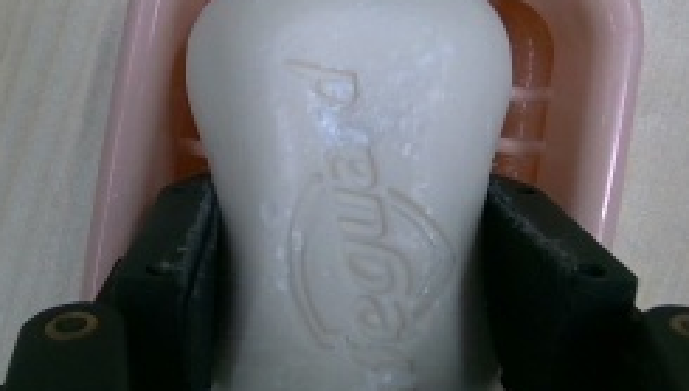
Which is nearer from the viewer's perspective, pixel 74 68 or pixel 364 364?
pixel 364 364

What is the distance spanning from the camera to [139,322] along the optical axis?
67mm

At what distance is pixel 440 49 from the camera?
0.258 feet

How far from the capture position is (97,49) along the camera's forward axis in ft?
0.422

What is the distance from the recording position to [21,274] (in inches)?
5.09

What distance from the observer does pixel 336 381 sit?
0.234 feet

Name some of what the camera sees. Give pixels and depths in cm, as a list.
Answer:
- soap [350, 237]: 7.4 cm

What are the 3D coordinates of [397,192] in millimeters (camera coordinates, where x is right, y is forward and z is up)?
(6, 76, 0)

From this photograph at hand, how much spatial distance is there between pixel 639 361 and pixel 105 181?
80 mm

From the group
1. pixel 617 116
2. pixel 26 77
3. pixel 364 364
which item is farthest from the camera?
pixel 26 77

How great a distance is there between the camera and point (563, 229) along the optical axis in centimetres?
8.0

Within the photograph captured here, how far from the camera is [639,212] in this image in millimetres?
137

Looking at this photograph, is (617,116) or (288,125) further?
(617,116)

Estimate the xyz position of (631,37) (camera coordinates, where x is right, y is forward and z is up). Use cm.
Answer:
(4.7, 10.3, 2.6)

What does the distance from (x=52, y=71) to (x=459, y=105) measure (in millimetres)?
94

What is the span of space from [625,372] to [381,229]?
0.101 feet

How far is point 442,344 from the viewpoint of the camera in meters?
0.075
